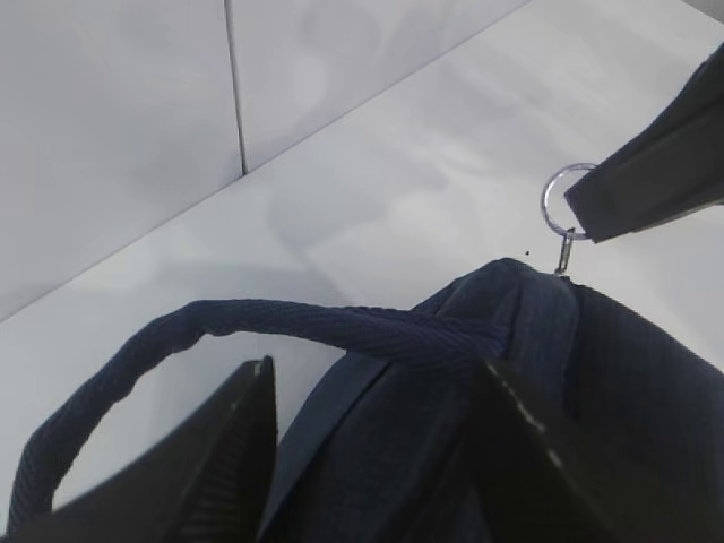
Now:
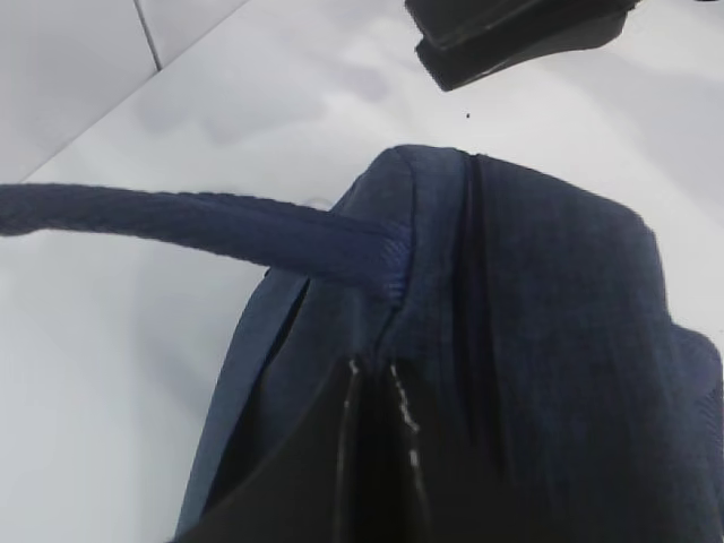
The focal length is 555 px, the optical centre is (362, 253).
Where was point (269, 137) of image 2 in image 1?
[343, 237]
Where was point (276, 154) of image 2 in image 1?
[348, 254]
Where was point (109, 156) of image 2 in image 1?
[196, 240]
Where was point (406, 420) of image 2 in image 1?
on the gripper
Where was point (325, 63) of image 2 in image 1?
[401, 175]
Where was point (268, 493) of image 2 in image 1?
on the gripper
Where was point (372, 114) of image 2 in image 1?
[441, 226]
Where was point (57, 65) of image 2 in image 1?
[167, 156]
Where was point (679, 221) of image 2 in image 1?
out of view
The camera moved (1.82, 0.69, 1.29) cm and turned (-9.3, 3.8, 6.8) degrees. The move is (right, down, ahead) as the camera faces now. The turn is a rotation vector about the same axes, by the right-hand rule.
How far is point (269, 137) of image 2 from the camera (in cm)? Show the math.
In image 1: (343, 237)
Lens distortion: small
With the camera's turn undone = (343, 237) rotated by (9.3, -3.8, -6.8) degrees = (298, 150)
Parallax in x = 298 - 269 = 29 px
Pixels from centre = 298 - 362 = -64 px
Depth = (focal length · move right - pixels from centre · move ahead) / parallax = (555 · 1.82 - (-64) · 1.29) / 29 = (1010.1 - (-82.56)) / 29 = 1092.66 / 29 = 37.7 cm
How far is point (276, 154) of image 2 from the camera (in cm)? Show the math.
In image 1: (348, 254)
Lens distortion: small
With the camera's turn undone = (348, 254) rotated by (9.3, -3.8, -6.8) degrees = (305, 167)
Parallax in x = 305 - 276 = 29 px
Pixels from centre = 305 - 362 = -57 px
Depth = (focal length · move right - pixels from centre · move ahead) / parallax = (555 · 1.82 - (-57) · 1.29) / 29 = (1010.1 - (-73.53)) / 29 = 1083.63 / 29 = 37.4 cm
